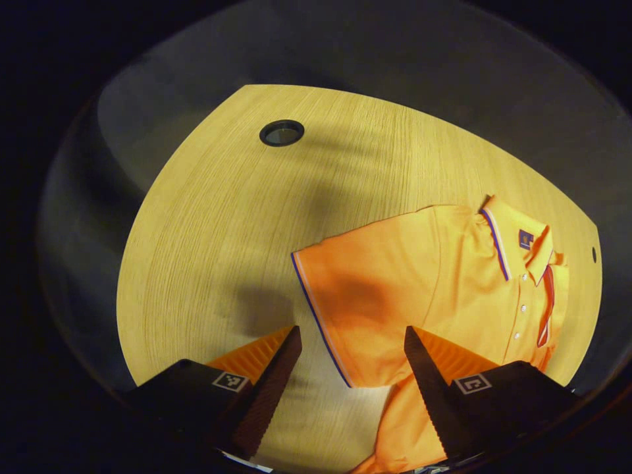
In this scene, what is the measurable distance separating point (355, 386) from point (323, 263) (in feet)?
0.461

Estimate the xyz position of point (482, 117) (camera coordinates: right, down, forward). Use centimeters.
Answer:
(27.4, -24.6, 22.2)

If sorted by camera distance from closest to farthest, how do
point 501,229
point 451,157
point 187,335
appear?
point 187,335
point 501,229
point 451,157

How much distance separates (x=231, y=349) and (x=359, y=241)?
174mm

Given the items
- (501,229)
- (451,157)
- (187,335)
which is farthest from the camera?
(451,157)

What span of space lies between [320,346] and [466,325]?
154 millimetres

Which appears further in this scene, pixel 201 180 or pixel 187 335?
pixel 201 180

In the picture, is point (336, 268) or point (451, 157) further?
point (451, 157)

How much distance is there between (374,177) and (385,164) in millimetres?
30

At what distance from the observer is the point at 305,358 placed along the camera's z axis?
15.9 centimetres

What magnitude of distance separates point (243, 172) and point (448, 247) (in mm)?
250

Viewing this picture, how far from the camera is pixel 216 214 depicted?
20.9 cm

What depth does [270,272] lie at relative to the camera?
0.619ft

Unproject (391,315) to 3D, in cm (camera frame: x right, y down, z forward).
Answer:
(6.7, 8.3, 17.3)

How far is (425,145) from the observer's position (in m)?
0.250

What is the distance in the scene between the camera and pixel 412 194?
21.9 cm

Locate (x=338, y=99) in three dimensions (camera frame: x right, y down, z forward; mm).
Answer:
(24, -264, 283)

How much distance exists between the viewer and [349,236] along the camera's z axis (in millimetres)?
201

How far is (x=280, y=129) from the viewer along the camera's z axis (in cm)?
25.3

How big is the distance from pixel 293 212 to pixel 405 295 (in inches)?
5.65

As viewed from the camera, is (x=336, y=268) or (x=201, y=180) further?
(x=201, y=180)

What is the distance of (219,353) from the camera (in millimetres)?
161

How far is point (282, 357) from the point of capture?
108mm
